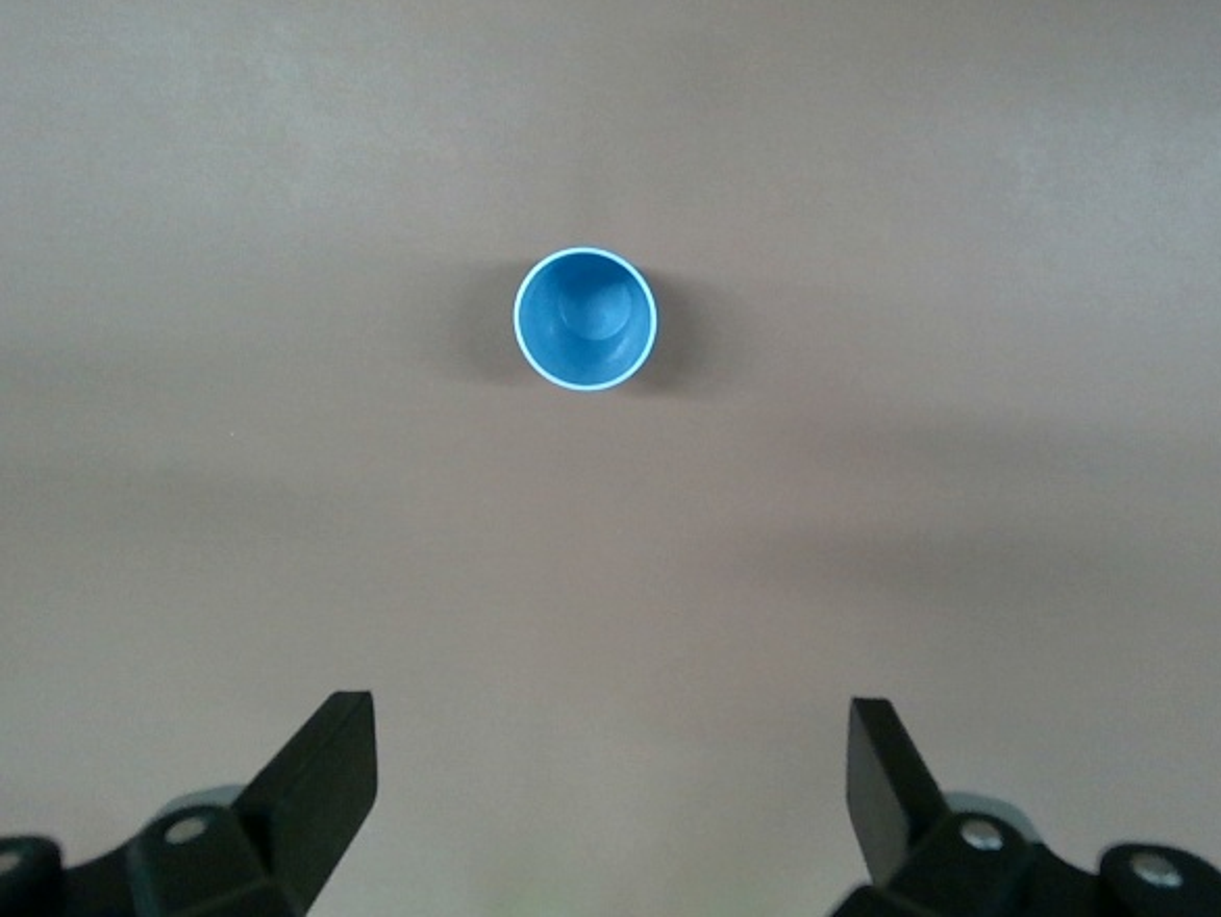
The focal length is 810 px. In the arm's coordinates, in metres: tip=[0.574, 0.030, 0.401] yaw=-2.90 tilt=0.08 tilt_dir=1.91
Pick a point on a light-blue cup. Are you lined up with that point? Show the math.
Light-blue cup: pixel (586, 311)
Spot straight below the gripper: (645, 391)
Gap right in the image ≈ -0.039 m
Gap up in the image ≈ 0.055 m
Image right, in the arm's axes = (cos(yaw), sin(yaw)) = (cos(-2.90), sin(-2.90)) = (-0.971, -0.239)
Image up, in the arm's axes = (-sin(yaw), cos(yaw)) = (0.239, -0.971)
Move = gap right × image right + gap up × image up = -0.039 × (-0.971, -0.239) + 0.055 × (0.239, -0.971) = (0.051, -0.044) m
Goal = tip + move = (0.574, 0.030) + (0.051, -0.044) = (0.625, -0.014) m
Distance to move = √(0.051² + (-0.044)²) = 0.067 m
Lined up (within 0.02 m)? 0.067 ≥ 0.02, so no
